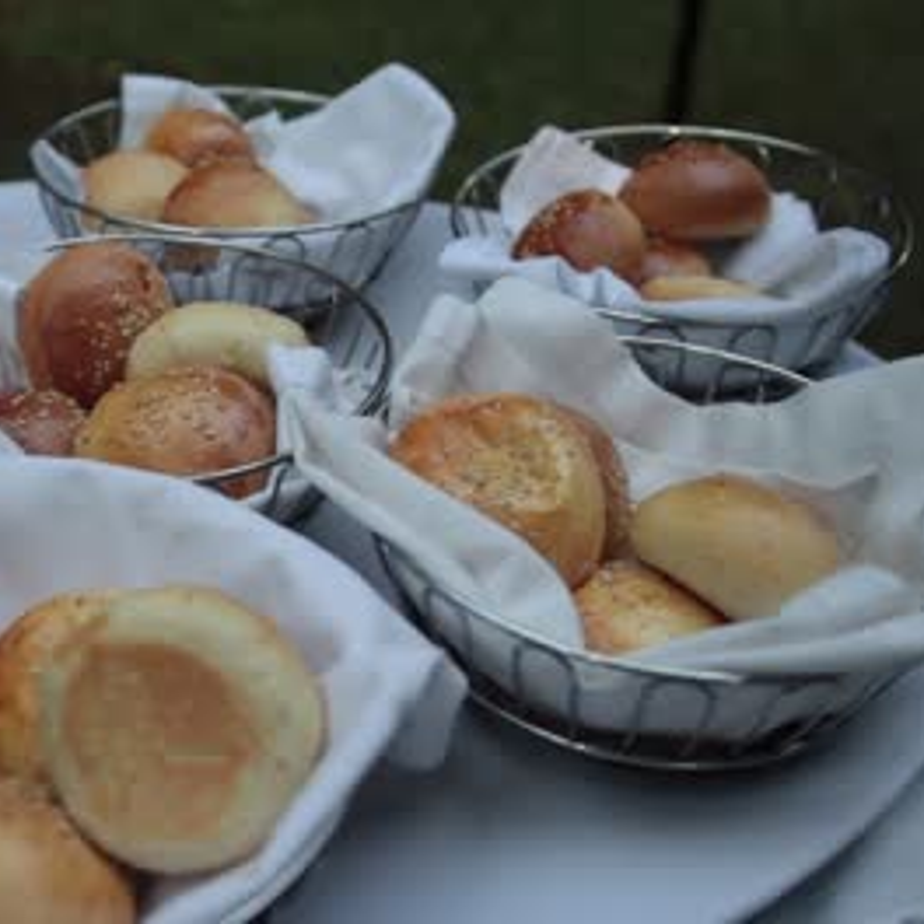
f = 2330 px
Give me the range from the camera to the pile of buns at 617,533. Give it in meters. 0.943 m.
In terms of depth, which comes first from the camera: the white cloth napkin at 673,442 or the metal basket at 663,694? The metal basket.
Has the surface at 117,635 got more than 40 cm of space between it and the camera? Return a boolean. True
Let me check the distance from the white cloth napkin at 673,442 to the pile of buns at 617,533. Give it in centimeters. 6.9 cm.
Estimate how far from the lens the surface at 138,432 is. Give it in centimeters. 94.7 cm.
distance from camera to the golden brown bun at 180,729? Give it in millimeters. 792 mm.
